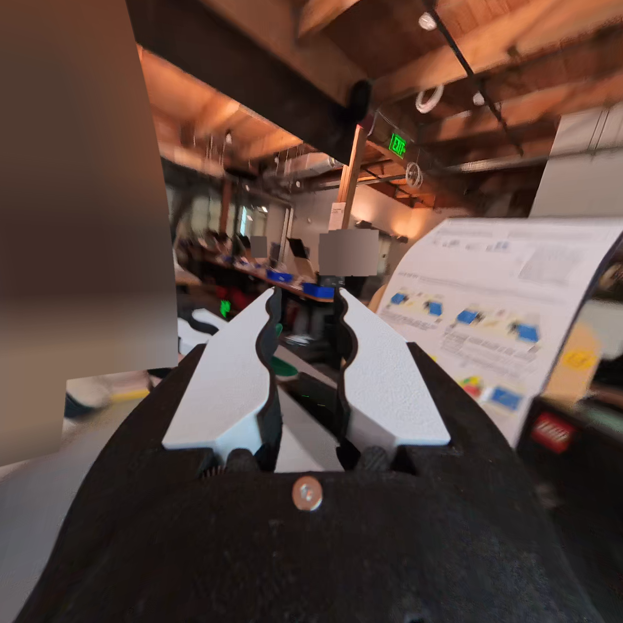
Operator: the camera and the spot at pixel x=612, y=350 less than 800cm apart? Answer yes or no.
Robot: Yes
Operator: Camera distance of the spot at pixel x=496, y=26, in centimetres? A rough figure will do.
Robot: 237cm
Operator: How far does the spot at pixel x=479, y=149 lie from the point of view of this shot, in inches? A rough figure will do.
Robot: 183in
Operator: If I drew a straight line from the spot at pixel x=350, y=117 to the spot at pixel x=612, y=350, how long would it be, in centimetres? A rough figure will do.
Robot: 423cm
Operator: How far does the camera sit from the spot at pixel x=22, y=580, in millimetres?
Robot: 259mm
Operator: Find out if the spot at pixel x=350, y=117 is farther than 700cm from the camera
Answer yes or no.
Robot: No
